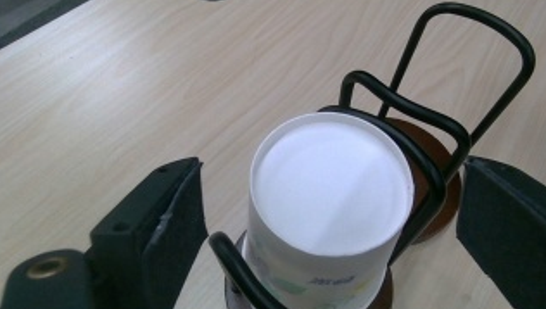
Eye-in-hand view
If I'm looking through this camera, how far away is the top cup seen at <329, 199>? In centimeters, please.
12.1
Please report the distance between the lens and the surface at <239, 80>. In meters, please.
0.347
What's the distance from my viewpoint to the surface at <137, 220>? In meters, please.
0.070
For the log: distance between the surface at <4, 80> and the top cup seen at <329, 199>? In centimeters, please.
34.9
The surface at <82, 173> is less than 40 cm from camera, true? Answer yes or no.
yes
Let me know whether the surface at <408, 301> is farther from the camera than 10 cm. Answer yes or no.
yes
